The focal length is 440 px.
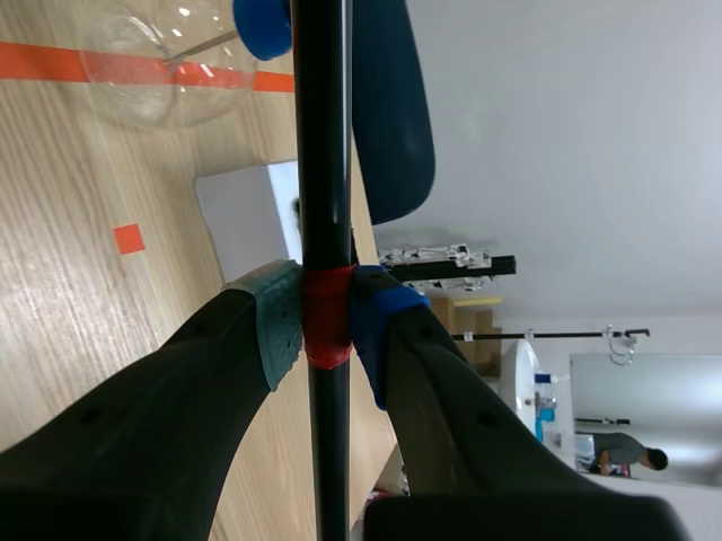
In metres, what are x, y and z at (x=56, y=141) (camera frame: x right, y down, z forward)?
(-0.191, -0.078, 0.268)

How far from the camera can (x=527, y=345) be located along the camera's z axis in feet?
7.34

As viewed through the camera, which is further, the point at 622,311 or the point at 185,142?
the point at 622,311

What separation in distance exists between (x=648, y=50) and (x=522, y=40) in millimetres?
320

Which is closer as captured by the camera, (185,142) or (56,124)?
(56,124)

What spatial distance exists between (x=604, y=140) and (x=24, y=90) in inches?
60.32

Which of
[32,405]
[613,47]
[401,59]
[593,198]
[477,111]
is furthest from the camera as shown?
[593,198]

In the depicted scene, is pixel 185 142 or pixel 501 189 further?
pixel 501 189

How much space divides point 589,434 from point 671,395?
1.482 feet

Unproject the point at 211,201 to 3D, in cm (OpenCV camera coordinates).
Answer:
(-12.9, -5.5, 36.4)

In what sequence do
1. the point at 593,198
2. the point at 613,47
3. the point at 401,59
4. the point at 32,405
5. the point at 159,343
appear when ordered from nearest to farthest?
the point at 32,405 → the point at 159,343 → the point at 401,59 → the point at 613,47 → the point at 593,198

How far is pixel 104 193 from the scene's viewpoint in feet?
0.96

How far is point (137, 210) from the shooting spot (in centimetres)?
31.6

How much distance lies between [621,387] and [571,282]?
67.5 cm

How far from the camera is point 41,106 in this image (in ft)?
0.86

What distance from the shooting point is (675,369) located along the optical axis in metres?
2.24

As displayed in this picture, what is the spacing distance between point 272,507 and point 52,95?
391 mm

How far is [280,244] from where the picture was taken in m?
0.35

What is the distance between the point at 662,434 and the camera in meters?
2.19

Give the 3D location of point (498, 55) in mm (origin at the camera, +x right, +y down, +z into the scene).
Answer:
(365, -596, 1229)

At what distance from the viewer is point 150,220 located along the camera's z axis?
325mm

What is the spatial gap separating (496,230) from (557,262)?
14.73 inches

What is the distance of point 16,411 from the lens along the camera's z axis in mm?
241
